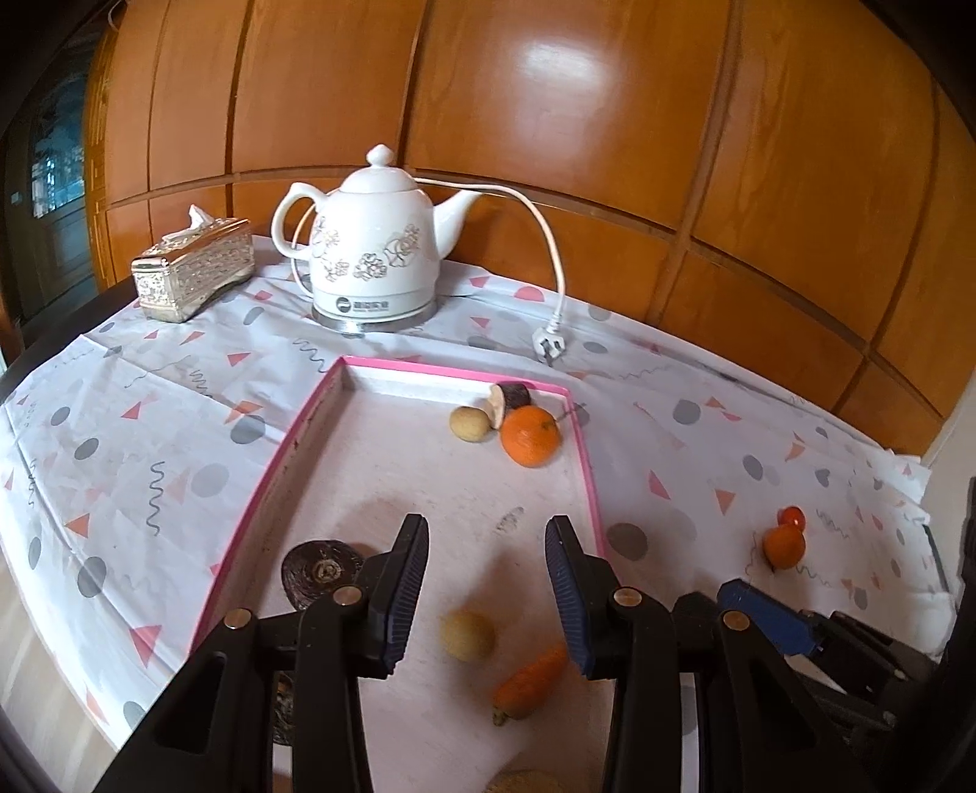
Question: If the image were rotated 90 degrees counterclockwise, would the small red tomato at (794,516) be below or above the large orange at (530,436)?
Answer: above

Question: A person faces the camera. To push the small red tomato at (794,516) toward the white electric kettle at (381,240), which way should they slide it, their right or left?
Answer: right

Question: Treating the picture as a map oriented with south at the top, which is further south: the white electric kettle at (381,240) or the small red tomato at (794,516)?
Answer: the white electric kettle

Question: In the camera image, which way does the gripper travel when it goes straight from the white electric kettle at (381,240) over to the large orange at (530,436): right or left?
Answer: right

